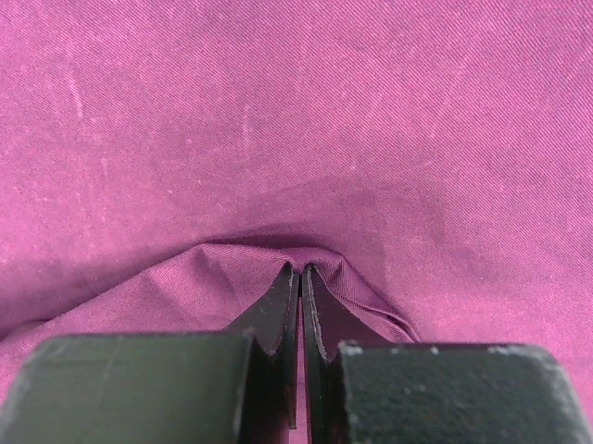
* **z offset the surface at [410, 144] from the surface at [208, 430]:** 9.3cm
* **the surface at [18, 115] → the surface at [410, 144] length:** 13.2cm
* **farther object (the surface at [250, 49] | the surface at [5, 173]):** the surface at [5, 173]
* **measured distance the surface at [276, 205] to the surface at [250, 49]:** 5.3cm
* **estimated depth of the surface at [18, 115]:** 12.1cm
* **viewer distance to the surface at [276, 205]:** 13.5cm
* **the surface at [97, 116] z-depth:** 12.0cm
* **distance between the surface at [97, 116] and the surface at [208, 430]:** 12.2cm
